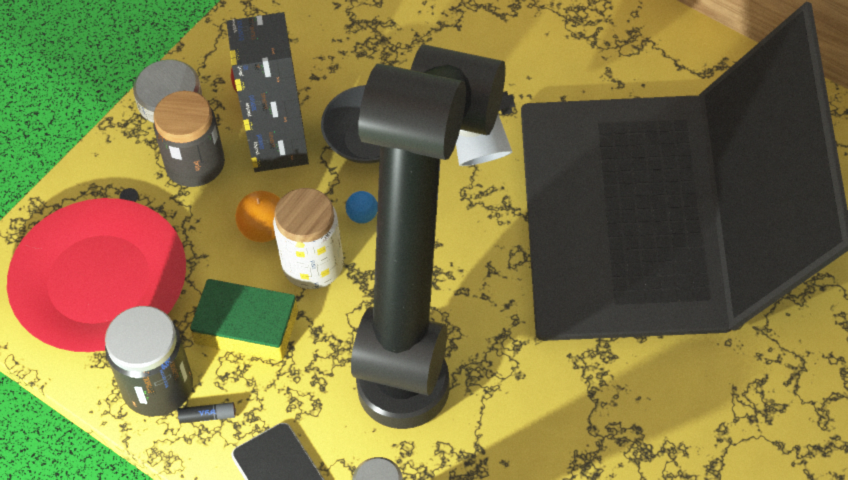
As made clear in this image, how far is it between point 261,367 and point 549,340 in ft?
1.12

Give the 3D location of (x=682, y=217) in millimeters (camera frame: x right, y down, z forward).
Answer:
(314, -27, 2276)

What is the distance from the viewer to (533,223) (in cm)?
228.2

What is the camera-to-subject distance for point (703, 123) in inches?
92.51

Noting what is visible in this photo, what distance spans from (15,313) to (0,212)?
91.7 centimetres

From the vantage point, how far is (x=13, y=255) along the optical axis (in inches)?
89.93

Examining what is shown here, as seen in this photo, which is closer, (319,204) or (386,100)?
(386,100)

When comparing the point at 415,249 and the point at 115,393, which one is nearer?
the point at 415,249

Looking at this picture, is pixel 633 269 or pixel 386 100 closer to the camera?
pixel 386 100

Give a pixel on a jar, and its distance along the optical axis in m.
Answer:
[308, 238], 2.163 m

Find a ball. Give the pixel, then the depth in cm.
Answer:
(361, 207), 227.6 cm

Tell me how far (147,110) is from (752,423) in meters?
0.85

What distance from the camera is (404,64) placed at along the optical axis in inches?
95.89

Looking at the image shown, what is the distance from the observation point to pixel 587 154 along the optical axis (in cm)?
233.3

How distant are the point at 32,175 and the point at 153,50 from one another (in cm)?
31.9

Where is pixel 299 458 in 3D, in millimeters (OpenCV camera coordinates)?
(-142, 249, 2131)

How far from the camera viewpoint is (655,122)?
2353 millimetres

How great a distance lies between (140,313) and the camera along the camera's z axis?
2109 mm

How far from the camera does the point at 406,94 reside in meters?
1.85
